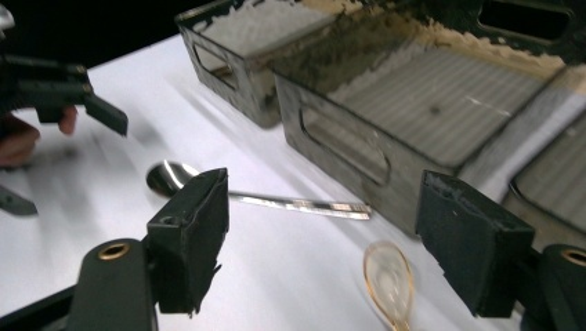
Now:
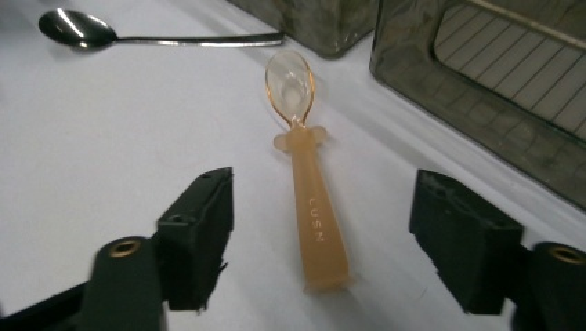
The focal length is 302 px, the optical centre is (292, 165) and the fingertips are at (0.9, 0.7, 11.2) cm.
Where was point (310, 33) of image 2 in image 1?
[396, 210]
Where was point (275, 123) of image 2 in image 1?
[375, 314]
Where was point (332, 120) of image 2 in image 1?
[429, 314]
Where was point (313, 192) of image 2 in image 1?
out of view
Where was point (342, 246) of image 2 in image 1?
out of view
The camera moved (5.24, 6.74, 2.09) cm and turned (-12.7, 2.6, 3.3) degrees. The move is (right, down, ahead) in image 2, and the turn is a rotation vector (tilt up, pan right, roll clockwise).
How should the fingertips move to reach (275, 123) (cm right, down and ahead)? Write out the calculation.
Match in image 1: (375, 314)
Lens distortion: small
Corrected for the turn = (375, 314) rotated by (12.7, -2.6, -3.3) degrees = (361, 233)
Disparity in y = 233 - 123 = 110 px
Pixels from centre = 233 - 165 = 68 px
Depth = (focal length * move down - pixels from centre * move ahead) / disparity = (302 * 6.74 - 68 * 2.09) / 110 = (2035.48 - 142.12) / 110 = 1893.36 / 110 = 17.2 cm
Right of the camera = (x - centre x) * depth / focal length = (275 - 292) * 17.2 / 302 = -1.0 cm
Down from the camera = (y - centre y) * depth / focal length = (123 - 165) * 17.2 / 302 = -2.4 cm
Offset = (right, down, depth) - fingertips = (-1.0, -2.4, 17.2) - (0.9, 0.7, 11.2) = (-1.9, -3.1, 6.0) cm
Between the fingers? no
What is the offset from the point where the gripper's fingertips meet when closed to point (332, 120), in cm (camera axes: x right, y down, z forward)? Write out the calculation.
Match in image 1: (429, 314)
Lens distortion: small
Corrected for the turn = (429, 314) rotated by (12.7, -2.6, -3.3) degrees = (409, 229)
Disparity in y = 229 - 120 = 109 px
Pixels from centre = 229 - 165 = 64 px
Depth = (focal length * move down - pixels from centre * move ahead) / disparity = (302 * 6.74 - 64 * 2.09) / 109 = (2035.48 - 133.76) / 109 = 1901.72 / 109 = 17.4 cm
Right of the camera = (x - centre x) * depth / focal length = (332 - 292) * 17.4 / 302 = 2.3 cm
Down from the camera = (y - centre y) * depth / focal length = (120 - 165) * 17.4 / 302 = -2.6 cm
Offset = (right, down, depth) - fingertips = (2.3, -2.6, 17.4) - (0.9, 0.7, 11.2) = (1.4, -3.3, 6.2) cm
Between the fingers? no
